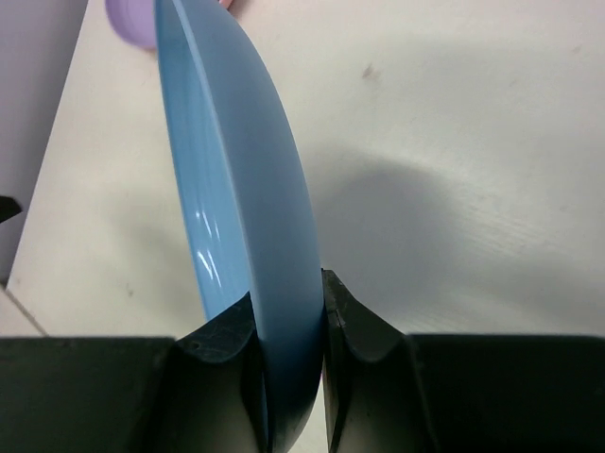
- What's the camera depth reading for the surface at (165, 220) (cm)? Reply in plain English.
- Looks like 41.9 cm.
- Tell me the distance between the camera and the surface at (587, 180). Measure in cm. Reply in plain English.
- Roughly 23.2 cm.
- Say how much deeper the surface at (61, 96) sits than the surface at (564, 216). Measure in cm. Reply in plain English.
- It's 32.3 cm deeper.
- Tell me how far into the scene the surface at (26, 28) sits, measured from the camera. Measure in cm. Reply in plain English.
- That's 54.1 cm.
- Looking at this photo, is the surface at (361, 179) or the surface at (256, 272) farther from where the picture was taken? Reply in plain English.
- Farther: the surface at (361, 179)
